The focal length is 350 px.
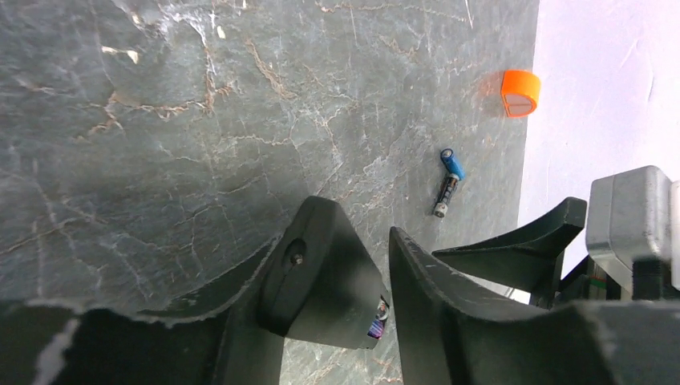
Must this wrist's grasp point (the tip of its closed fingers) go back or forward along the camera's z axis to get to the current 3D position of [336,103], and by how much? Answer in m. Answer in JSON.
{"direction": "forward", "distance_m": 0.022}

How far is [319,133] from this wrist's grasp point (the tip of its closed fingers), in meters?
0.050

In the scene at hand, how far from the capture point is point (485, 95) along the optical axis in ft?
1.240

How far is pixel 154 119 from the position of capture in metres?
0.103

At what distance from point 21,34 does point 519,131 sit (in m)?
0.591

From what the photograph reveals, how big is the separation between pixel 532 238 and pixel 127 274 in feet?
0.710

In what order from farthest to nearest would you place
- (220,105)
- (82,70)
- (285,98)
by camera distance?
1. (285,98)
2. (220,105)
3. (82,70)

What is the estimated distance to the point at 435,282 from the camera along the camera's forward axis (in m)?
0.088

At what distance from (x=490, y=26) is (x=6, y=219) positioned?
0.411 meters

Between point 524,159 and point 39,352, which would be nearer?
point 39,352

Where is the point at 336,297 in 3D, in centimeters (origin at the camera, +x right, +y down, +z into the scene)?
(-0.3, 3.5, 11.9)

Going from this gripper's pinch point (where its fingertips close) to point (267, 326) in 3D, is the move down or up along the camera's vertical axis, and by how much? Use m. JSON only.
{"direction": "down", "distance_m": 0.018}

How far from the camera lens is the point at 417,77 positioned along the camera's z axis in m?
0.239

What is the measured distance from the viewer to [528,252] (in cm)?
22.4

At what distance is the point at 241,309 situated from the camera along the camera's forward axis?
75mm

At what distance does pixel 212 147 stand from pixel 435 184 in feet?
0.672

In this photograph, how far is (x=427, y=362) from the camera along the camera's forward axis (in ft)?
0.271

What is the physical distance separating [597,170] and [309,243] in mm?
647

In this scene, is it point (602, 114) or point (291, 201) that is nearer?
point (291, 201)

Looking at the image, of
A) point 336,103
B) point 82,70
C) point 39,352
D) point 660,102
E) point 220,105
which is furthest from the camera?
point 660,102

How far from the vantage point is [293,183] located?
0.154 meters

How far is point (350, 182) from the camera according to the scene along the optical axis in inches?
7.45

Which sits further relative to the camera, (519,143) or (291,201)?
(519,143)

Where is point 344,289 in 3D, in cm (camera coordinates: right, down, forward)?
(0.0, 3.4, 12.4)

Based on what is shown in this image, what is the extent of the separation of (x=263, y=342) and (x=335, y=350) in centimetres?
11.6

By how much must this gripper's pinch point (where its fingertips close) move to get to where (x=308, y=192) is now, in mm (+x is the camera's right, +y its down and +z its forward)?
(-15, -19, 13)

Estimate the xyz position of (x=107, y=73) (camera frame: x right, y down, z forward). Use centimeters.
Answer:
(-6.4, -3.2, 9.2)
